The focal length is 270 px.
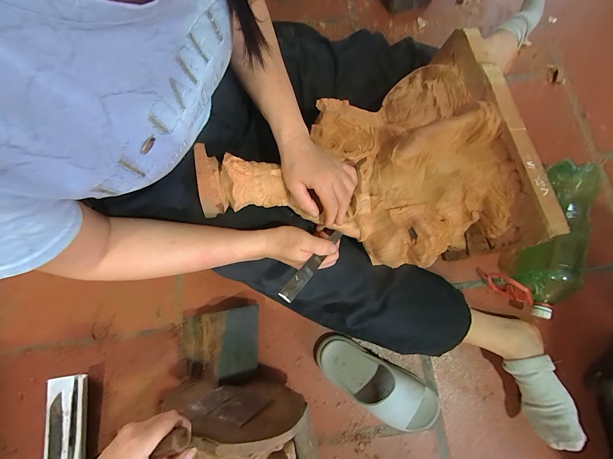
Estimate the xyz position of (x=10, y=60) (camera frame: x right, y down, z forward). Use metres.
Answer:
(-0.155, -0.088, 0.142)

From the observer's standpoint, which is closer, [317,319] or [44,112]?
[44,112]

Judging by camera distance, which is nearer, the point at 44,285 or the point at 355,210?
the point at 355,210

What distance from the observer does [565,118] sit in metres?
0.69

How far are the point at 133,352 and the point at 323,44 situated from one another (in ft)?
2.47

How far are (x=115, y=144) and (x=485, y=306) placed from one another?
724 millimetres

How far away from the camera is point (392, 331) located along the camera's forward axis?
0.54 meters

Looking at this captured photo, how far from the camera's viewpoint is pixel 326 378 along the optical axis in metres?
0.57

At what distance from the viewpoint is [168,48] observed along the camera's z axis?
8.97 inches

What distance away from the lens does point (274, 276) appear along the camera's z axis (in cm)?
43.6

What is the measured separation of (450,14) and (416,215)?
0.74 m

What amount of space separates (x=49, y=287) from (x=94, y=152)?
2.074 feet

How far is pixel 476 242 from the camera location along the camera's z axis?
52.8 centimetres

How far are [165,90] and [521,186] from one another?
20.02 inches

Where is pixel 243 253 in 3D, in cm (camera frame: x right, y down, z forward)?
(-8.9, 3.5, 38.7)

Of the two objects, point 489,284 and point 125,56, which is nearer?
point 125,56

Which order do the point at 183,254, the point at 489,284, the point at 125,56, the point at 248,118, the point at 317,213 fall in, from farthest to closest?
the point at 489,284
the point at 248,118
the point at 317,213
the point at 183,254
the point at 125,56

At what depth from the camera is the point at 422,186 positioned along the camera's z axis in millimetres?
461

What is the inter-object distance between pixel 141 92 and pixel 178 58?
5.3 centimetres

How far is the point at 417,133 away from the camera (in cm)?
42.1

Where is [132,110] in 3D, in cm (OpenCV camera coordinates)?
(-13.7, -9.4, 21.4)

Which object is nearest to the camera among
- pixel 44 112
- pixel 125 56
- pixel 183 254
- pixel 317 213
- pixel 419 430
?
pixel 44 112

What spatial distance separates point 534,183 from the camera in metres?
0.43
